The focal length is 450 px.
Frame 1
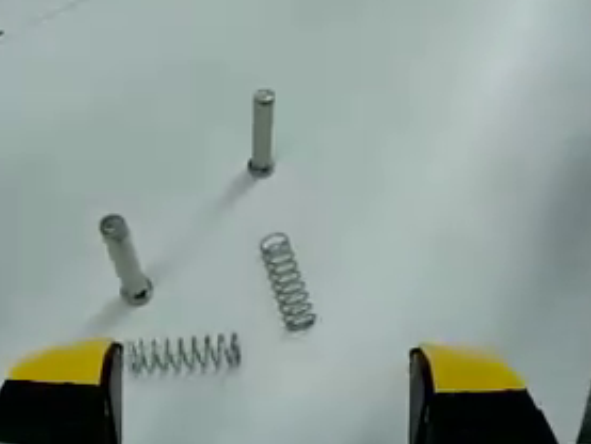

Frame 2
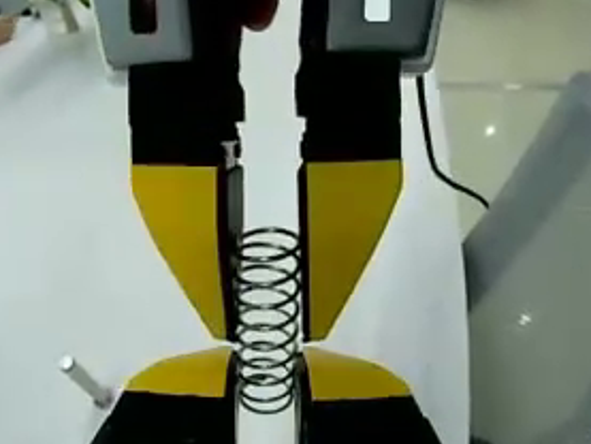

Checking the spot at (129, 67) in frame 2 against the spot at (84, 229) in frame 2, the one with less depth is the spot at (129, 67) in frame 2.
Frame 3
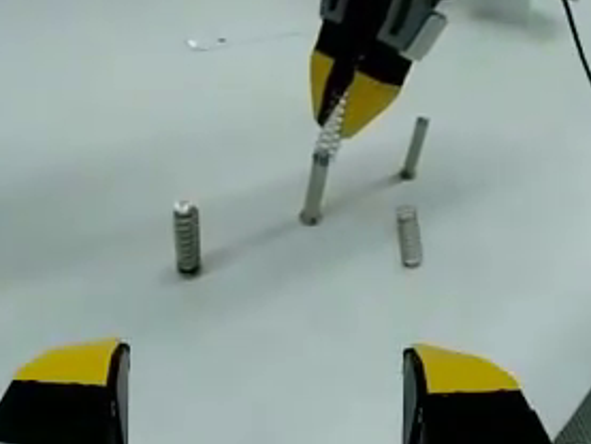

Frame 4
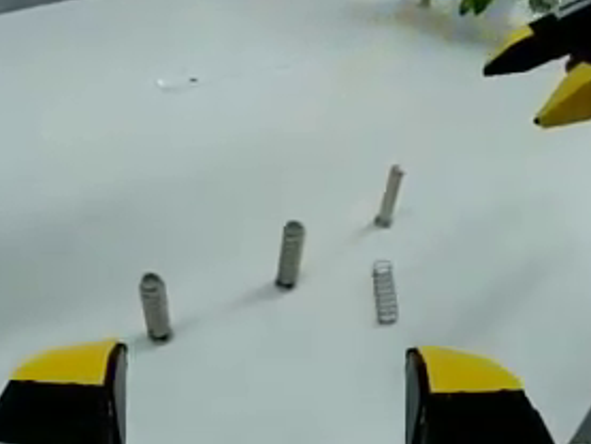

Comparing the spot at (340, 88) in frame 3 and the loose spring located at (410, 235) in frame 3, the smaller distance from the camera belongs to the spot at (340, 88) in frame 3.
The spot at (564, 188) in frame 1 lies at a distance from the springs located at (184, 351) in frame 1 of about 27 cm.
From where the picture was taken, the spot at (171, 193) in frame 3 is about 35 cm away.
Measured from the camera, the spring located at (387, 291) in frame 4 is 33 cm away.
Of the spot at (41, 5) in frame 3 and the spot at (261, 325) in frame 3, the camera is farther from the spot at (41, 5) in frame 3.
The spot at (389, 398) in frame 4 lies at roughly 27 cm from the camera.
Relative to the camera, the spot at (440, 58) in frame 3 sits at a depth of 61 cm.
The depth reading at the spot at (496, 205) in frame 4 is 42 cm.
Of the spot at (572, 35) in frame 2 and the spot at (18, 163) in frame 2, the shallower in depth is the spot at (18, 163) in frame 2.
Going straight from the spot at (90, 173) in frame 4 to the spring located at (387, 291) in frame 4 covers 29 cm.
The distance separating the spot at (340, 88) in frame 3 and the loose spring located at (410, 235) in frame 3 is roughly 13 cm.
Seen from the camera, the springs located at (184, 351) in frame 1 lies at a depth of 20 cm.
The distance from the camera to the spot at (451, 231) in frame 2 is 35 cm.
